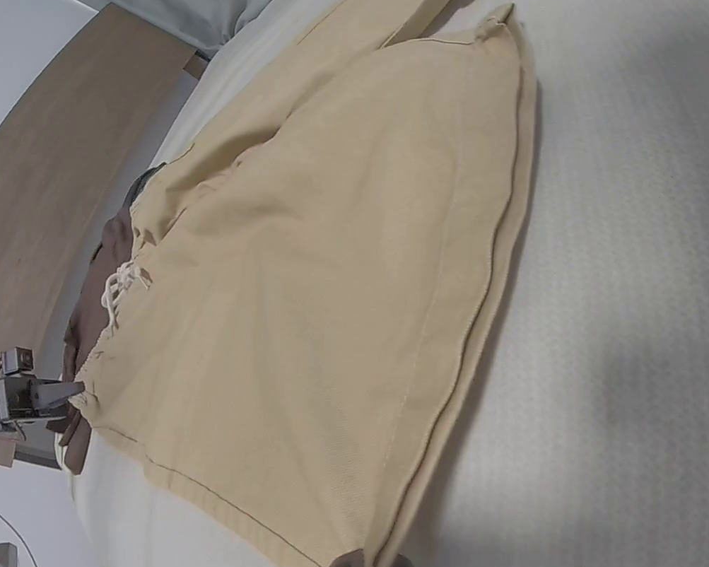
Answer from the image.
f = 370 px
the surface at x=510, y=492 or the surface at x=242, y=117 in front ... the surface at x=510, y=492
the surface at x=196, y=64 compared to the surface at x=189, y=302, nearer ... the surface at x=189, y=302
camera range to the surface at x=326, y=104 ... 18.0 centimeters
the surface at x=78, y=469 vs the surface at x=245, y=541 closest ... the surface at x=245, y=541
d(the surface at x=78, y=469, the surface at x=189, y=302) ... 42.7 centimeters
point-to-point distance the surface at x=242, y=117–the surface at x=326, y=104 ... 10.7 centimeters
